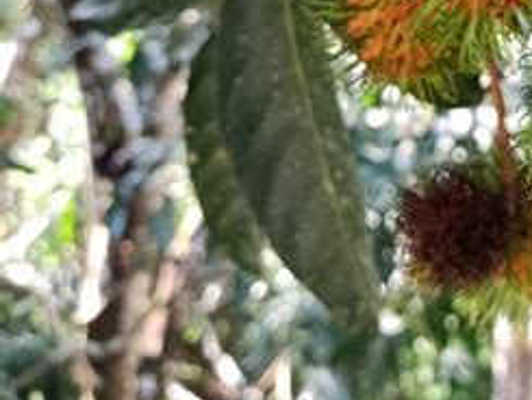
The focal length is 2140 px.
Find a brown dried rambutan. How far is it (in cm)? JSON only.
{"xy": [457, 229], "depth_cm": 43.6}
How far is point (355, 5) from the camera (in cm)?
41.5
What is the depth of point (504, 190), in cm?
44.3
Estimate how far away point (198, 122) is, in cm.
51.1
